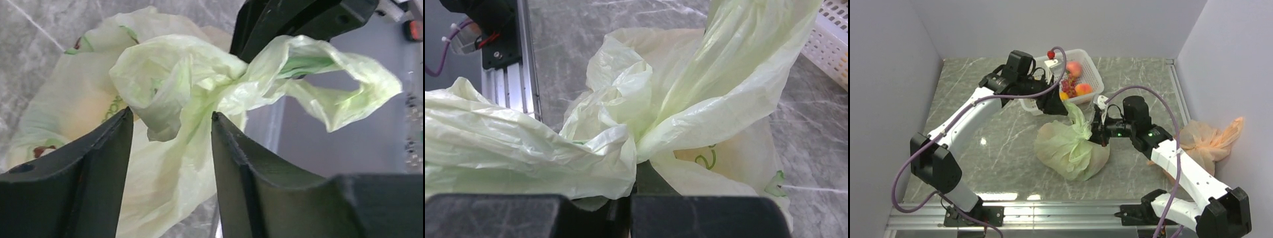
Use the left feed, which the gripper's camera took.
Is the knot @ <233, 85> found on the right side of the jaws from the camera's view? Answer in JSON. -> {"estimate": true}
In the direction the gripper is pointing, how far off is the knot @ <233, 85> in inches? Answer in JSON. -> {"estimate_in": 1.7}
